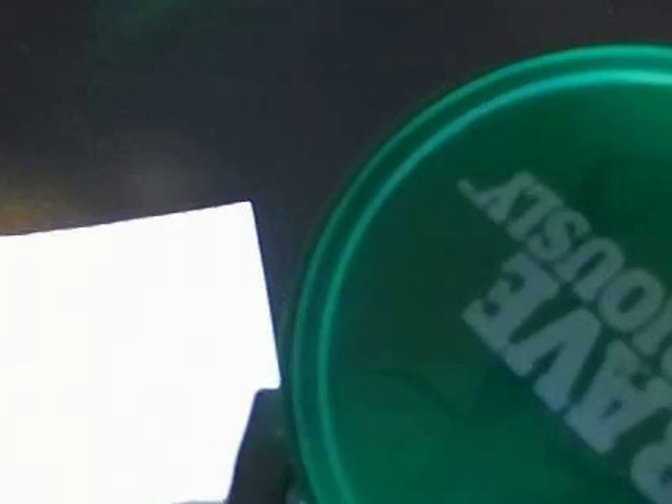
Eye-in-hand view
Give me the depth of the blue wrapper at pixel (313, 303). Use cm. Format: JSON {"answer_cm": null}
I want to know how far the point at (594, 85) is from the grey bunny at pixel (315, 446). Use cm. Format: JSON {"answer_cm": null}
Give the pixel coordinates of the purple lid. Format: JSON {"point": null}
Estimate the camera's range to the point at (501, 112). Use cm. Format: JSON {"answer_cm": 16}
